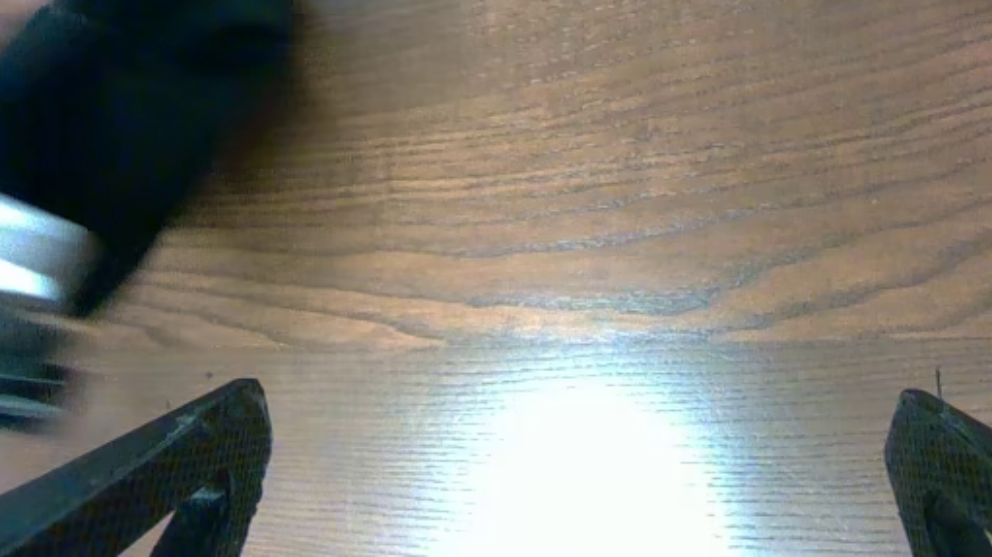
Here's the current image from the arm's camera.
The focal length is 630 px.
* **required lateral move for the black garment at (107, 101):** left
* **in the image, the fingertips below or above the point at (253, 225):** below
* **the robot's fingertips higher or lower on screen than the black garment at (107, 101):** lower
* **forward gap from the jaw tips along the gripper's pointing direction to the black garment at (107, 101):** 0.202 m
